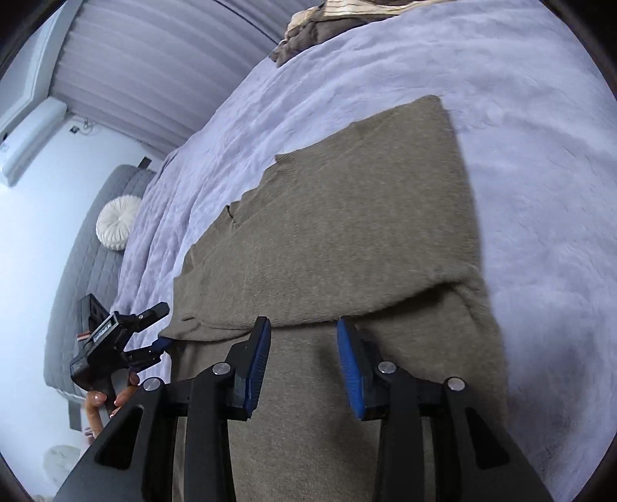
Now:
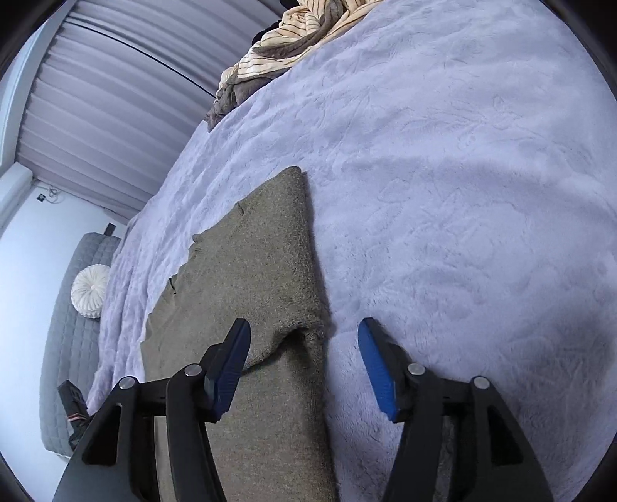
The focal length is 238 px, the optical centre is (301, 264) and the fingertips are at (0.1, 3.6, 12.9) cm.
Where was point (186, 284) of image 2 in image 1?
[257, 208]
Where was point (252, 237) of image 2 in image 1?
[380, 159]
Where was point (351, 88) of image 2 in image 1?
[492, 49]
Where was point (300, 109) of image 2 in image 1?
[432, 49]
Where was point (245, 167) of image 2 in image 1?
[358, 91]
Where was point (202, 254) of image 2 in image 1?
[289, 176]
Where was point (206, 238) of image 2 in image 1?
[299, 159]
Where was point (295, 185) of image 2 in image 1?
[440, 114]
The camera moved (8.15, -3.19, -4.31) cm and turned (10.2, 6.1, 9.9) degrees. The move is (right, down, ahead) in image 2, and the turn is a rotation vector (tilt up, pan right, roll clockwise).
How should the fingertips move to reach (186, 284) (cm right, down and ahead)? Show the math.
In image 1: (257, 208)
Lens distortion: too large to triangulate
Depth by eye ~ 32.0 cm
Right of the camera ~ -16.9 cm
Down from the camera ~ 3.0 cm
From the fingertips = (right, down, depth) - fingertips = (-16.9, 3.0, 32.0) - (0.1, 3.6, 12.9) = (-17.0, -0.6, 19.1) cm
Between the fingers? no
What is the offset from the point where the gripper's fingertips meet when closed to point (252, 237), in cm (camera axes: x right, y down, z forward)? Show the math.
In image 1: (380, 159)
Lens distortion: too large to triangulate
Depth by eye ~ 21.1 cm
Right of the camera ~ -4.5 cm
Down from the camera ~ -2.4 cm
From the fingertips = (right, down, depth) - fingertips = (-4.5, -2.4, 21.1) - (0.1, 3.6, 12.9) = (-4.6, -6.0, 8.2) cm
Between the fingers? no
